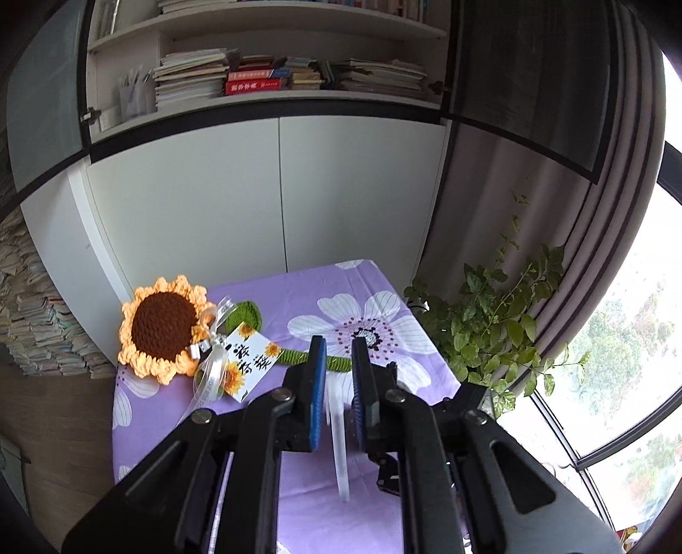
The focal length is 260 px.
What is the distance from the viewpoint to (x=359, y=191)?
73.6cm

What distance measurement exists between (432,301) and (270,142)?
0.648 m

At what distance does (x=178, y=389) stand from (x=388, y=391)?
0.400 meters

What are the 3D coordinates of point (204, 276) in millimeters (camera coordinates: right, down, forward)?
(-410, -5, 706)

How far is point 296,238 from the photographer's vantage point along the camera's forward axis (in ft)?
2.487

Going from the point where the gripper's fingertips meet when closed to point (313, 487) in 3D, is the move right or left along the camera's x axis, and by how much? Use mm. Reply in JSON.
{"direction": "left", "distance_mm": 36}

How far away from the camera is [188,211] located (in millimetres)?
567

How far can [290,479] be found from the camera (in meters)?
0.258

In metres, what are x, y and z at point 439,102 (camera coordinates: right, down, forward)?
(0.308, -0.557, 0.648)

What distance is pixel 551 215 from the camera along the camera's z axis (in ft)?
1.703

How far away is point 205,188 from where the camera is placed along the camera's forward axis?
0.552 meters

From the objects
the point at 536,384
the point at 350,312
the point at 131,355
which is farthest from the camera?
the point at 536,384

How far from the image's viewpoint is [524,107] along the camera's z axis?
0.430 metres

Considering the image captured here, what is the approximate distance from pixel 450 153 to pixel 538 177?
34.8 centimetres

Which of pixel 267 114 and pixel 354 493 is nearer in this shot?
pixel 354 493

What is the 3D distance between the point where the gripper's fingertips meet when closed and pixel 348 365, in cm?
27.3

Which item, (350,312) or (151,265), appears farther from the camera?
(151,265)

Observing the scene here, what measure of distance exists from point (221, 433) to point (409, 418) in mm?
56

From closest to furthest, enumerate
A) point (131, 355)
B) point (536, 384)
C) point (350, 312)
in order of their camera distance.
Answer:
1. point (131, 355)
2. point (350, 312)
3. point (536, 384)

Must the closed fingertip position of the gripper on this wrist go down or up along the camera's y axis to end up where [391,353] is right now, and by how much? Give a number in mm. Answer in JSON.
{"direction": "down", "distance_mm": 92}

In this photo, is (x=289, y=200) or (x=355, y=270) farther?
(x=289, y=200)

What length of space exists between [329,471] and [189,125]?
2.325ft

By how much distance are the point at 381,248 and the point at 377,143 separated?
377 mm

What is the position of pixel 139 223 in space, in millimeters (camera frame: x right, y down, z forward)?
(-527, -142, 520)

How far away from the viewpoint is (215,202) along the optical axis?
588 mm

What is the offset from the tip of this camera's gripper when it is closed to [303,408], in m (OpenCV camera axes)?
(-0.012, 0.006, -0.056)

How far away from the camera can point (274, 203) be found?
0.659 metres
